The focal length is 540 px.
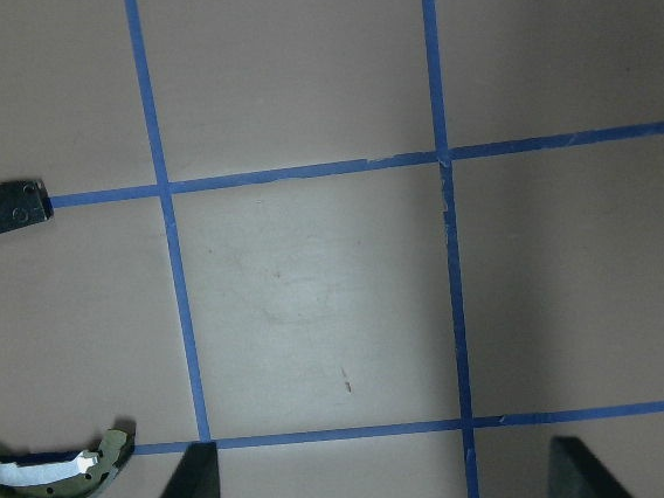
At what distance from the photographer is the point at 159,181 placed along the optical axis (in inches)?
18.62

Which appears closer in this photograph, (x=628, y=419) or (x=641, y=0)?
(x=641, y=0)

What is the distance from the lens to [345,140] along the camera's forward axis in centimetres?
45.6

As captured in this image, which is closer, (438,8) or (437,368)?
(438,8)

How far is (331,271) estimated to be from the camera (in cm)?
47.4

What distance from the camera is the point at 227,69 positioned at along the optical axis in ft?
1.490

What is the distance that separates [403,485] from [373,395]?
3.65 inches

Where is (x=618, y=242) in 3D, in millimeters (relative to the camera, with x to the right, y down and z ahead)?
(241, -5, 452)

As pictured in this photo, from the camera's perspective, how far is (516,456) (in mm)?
488

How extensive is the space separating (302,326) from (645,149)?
0.323m

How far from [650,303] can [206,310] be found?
386 mm

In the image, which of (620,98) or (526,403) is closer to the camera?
(620,98)

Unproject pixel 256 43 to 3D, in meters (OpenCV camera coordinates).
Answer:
(-0.062, -0.169, 0.449)

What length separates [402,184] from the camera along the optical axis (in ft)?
1.503

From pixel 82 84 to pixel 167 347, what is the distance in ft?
0.787

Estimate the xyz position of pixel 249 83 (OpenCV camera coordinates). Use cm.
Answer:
(-6.9, -13.8, 45.5)

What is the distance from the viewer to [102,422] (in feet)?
1.677

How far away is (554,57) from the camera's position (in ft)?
1.425

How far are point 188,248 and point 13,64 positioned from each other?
0.214 m

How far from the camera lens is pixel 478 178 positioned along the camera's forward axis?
0.453 m

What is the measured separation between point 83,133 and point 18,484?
328mm
